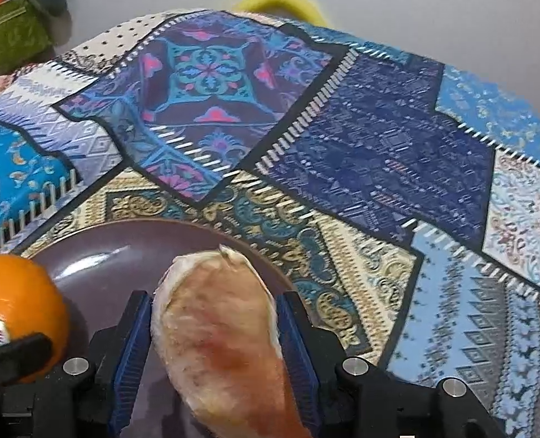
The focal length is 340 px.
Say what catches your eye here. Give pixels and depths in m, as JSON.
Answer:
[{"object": "pale wedge", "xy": [228, 351], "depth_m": 0.111}]

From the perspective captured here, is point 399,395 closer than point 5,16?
Yes

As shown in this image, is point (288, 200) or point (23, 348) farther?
point (288, 200)

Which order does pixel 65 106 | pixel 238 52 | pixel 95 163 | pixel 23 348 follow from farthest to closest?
pixel 238 52, pixel 65 106, pixel 95 163, pixel 23 348

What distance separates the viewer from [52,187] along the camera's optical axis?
211 millimetres

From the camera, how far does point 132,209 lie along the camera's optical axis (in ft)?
0.784

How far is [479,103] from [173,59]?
359 mm

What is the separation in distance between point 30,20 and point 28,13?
0.115 ft

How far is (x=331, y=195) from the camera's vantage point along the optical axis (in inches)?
10.84

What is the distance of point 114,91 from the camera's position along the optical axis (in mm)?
281

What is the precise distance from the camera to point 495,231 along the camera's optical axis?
0.264 metres

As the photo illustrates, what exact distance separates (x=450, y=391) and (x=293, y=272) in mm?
157

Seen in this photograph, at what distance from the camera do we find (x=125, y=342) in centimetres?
8.4

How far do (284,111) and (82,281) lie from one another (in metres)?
0.247

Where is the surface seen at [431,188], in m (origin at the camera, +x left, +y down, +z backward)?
(-0.148, -0.027, -0.287)

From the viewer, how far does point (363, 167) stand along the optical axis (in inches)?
11.56

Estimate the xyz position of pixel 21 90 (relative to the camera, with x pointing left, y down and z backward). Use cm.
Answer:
(27.4, -14.9, -29.4)

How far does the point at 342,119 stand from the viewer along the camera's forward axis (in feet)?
1.100
